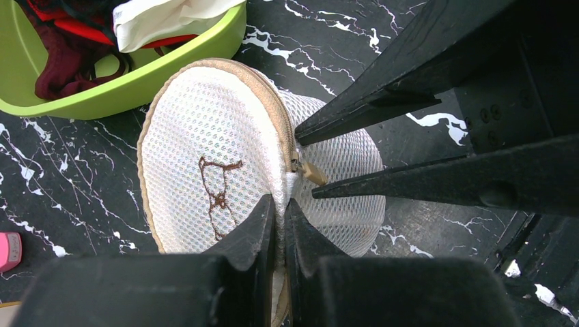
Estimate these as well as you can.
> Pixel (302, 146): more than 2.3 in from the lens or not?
yes
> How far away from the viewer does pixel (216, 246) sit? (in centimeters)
8.3 cm
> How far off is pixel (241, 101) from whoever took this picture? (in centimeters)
15.0 cm
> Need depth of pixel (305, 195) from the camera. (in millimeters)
147 mm
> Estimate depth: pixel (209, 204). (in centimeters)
18.0 cm
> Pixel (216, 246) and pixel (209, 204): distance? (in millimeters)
100 mm
